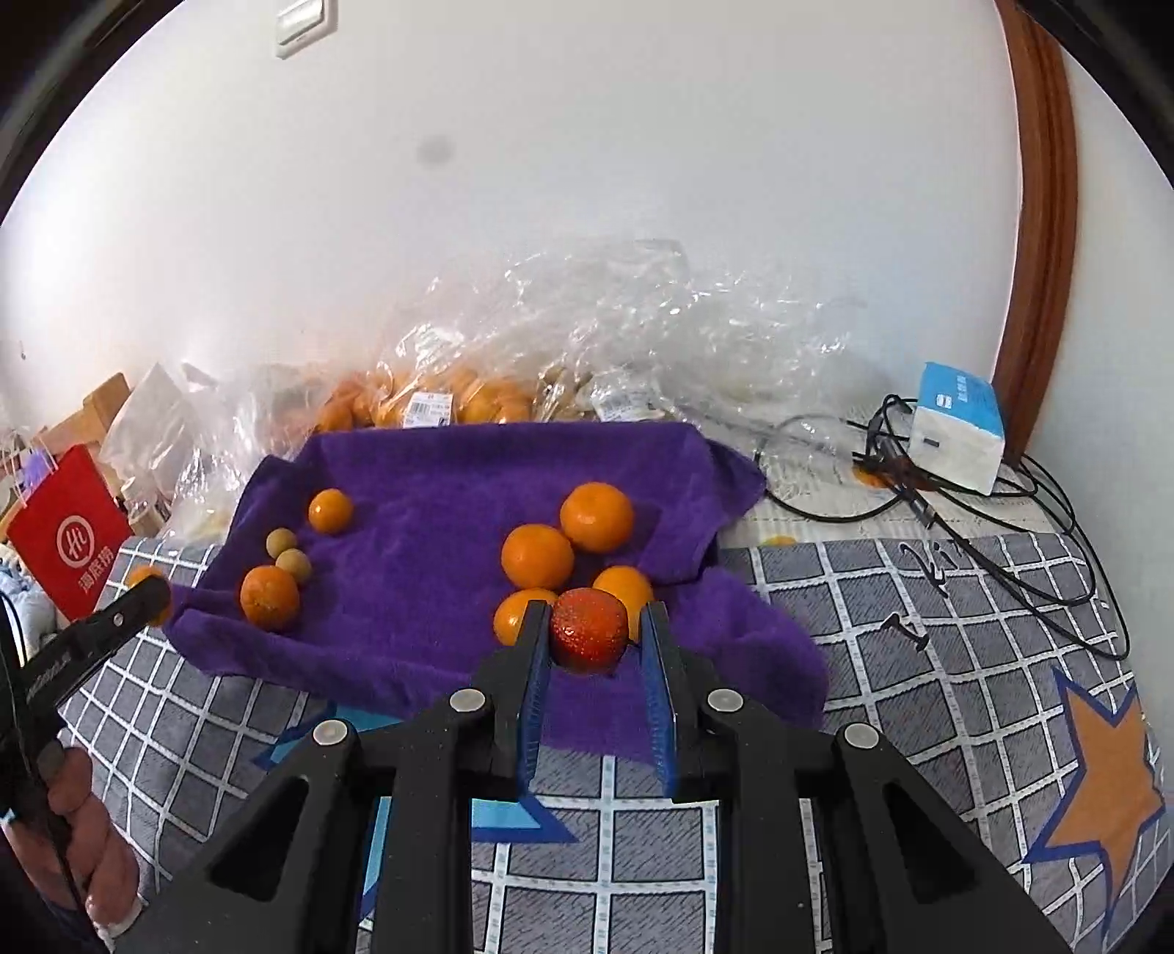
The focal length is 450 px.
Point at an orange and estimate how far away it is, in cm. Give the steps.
Position in the image: (536, 555)
Edges: (500, 555), (573, 557)
Size in pixels = √((573 − 500)² + (557 − 555)²) = 73 px
Actual size ≈ 3.9 cm
Depth = focal length × actual size / size in pixels = 450 × 3.9 / 73 = 24.0 cm
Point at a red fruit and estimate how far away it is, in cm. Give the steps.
Position in the image: (588, 621)
Edges: (588, 673), (590, 589)
Size in pixels = √((590 − 588)² + (673 − 589)²) = 84 px
Actual size ≈ 2.2 cm
Depth = focal length × actual size / size in pixels = 450 × 2.2 / 84 = 11.8 cm
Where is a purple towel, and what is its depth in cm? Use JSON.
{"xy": [401, 597], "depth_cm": 24.7}
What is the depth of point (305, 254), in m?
0.394
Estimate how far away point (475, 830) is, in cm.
15.0
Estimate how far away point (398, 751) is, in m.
0.066
